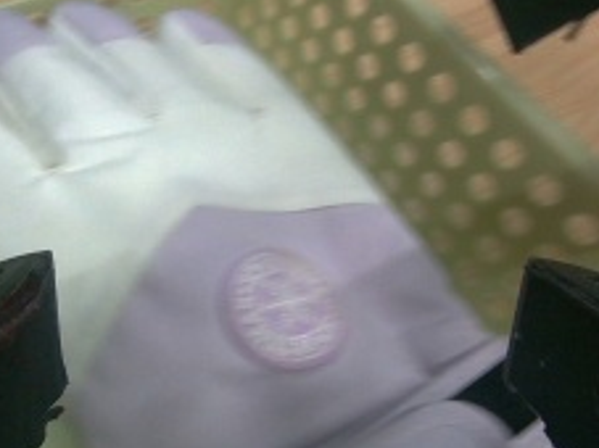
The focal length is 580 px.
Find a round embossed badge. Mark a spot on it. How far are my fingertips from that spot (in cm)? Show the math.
Where the fingertips would meet: pixel (281, 307), depth ≈ 11.4 cm
Round embossed badge: pixel (281, 301), depth ≈ 13.1 cm
Ahead = object depth − fingertip depth = 13.1 − 11.4 = 1.7 cm
Right of the fingertips ≈ 0.1 cm
Down from the fingertips ≈ 0.0 cm
Total distance = √(ahead² + right² + down²) = √(1.7² + 0.1² + 0.0²) = 1.7 cm
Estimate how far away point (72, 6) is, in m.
0.188
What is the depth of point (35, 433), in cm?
7.6
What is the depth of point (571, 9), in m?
0.147
